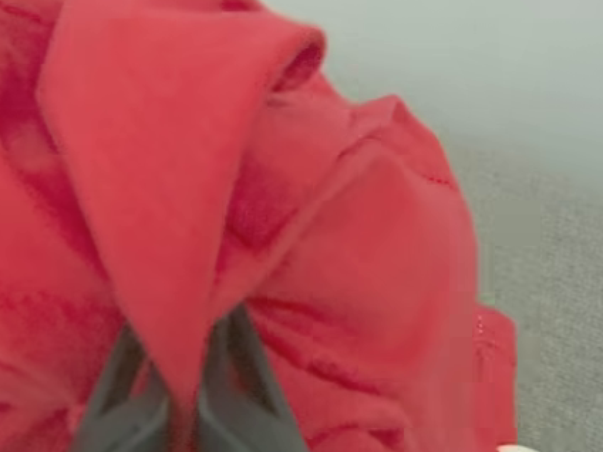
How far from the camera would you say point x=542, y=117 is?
473 millimeters.

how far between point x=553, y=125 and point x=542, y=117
9 millimeters.

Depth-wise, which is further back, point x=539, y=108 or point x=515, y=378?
Point x=539, y=108.

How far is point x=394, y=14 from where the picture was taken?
459 millimeters.

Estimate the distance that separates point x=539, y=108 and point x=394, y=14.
108 millimeters.

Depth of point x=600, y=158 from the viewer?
479 millimeters.

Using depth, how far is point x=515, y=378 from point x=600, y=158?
275 millimeters.

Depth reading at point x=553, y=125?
474 millimeters.

